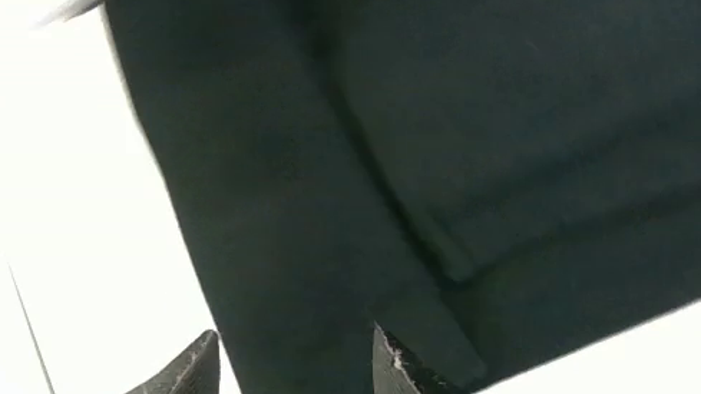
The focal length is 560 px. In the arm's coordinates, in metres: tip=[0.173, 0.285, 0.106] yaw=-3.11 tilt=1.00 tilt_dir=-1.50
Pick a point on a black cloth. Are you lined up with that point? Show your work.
Black cloth: at (478, 139)
Going straight down, the gripper lands at: (311, 347)
Error right in the image ~ 0.075 m
Error up in the image ~ 0.090 m
Image right, in the arm's axes = (cos(yaw), sin(yaw)) = (cos(-3.11), sin(-3.11)) = (-1.000, -0.032)
Image up, in the arm's axes = (-sin(yaw), cos(yaw)) = (0.032, -1.000)
Move = error right * image right + error up * image up = 0.075 * (-1.000, -0.032) + 0.090 * (0.032, -1.000) = (-0.072, -0.092) m
Goal = tip + move = (0.173, 0.285) + (-0.072, -0.092) = (0.101, 0.193) m
Length of the move = sqrt((-0.072)**2 + (-0.092)**2) = 0.117 m
Lined up (within 0.02 m)? 0.117 >= 0.02, so no
